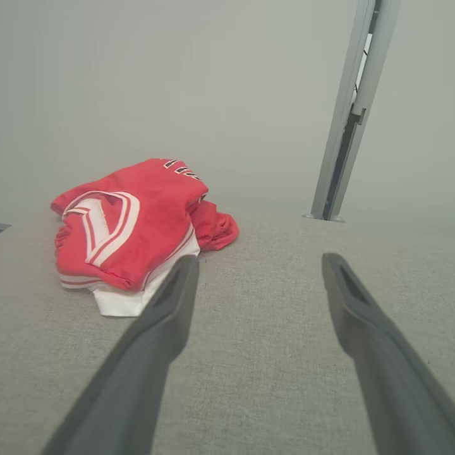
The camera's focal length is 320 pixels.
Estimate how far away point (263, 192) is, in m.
0.77
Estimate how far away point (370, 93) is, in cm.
65.4
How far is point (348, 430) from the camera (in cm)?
20.5
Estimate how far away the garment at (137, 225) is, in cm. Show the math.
True span ≈ 16.7 cm
Endpoints: (61, 283), (199, 178)
Span in pixels = √((199 - 61)² + (283 - 178)²) = 173 px
Depth = focal length · true span / span in pixels = 320 · 16.7 / 173 = 30.9 cm
